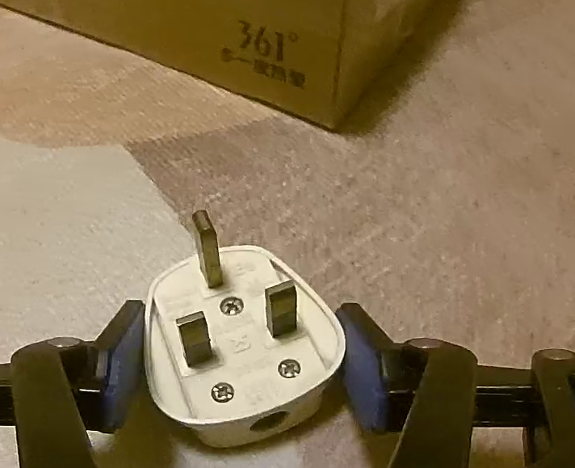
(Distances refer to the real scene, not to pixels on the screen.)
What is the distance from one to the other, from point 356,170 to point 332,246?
1.43 inches

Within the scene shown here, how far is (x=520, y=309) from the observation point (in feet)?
0.593

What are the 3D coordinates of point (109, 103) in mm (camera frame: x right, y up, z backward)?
(-73, 53, -236)

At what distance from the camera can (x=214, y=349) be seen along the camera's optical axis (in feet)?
0.430

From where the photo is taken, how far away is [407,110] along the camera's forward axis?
24.1 centimetres

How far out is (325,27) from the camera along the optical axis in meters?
0.198

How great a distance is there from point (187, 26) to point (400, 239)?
4.63 inches

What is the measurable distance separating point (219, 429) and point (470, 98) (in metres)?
0.186

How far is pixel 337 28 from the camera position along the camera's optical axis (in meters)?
0.195

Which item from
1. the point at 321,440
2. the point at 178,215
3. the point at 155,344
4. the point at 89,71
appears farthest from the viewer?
the point at 89,71

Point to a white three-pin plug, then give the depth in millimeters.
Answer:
[245,345], 131 millimeters

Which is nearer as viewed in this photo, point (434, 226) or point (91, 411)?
point (91, 411)

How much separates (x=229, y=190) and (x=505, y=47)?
16.4 cm

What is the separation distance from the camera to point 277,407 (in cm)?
12.2

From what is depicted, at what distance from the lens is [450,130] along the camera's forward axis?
0.234 metres

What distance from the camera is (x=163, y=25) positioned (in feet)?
0.767

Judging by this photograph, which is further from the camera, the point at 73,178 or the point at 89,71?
the point at 89,71

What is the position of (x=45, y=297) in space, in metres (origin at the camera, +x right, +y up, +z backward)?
(-0.074, -0.021, -0.176)
